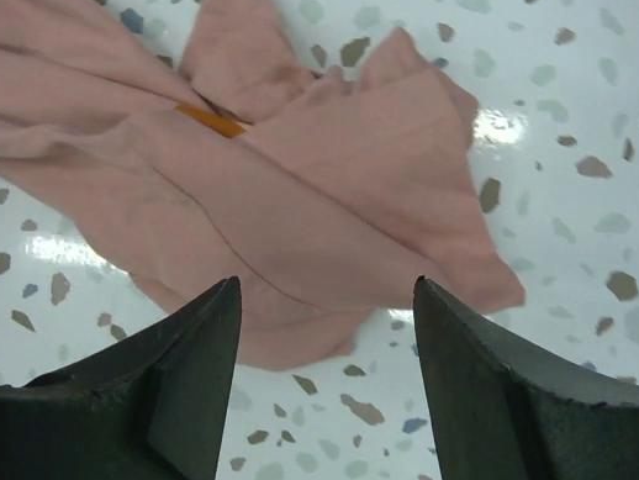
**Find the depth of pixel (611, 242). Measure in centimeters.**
It's about 28.1 cm away.

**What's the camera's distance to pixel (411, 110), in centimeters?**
Approximately 23.2 cm.

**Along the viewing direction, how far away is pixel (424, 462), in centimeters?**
That's 30.7 cm.

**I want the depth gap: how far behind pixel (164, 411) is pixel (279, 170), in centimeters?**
Roughly 15.7 cm.

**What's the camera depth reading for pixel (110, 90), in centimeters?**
Roughly 25.6 cm from the viewpoint.

